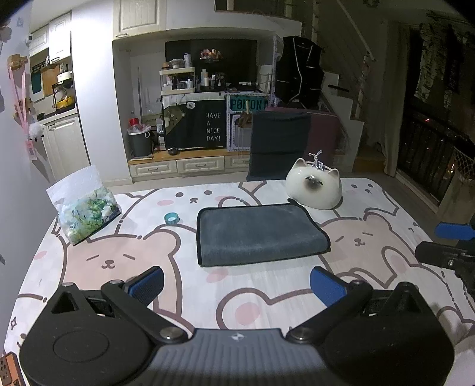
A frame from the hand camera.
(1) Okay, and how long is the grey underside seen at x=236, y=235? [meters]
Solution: 0.288 m
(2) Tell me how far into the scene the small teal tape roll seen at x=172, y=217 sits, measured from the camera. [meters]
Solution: 0.572 m
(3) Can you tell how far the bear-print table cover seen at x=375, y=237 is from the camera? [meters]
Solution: 0.529 m
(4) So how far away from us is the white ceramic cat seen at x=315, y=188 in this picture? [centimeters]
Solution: 59.1 cm
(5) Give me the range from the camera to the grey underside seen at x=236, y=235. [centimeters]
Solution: 51.7 cm
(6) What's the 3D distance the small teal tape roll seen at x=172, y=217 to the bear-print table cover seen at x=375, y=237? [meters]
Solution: 0.560 m
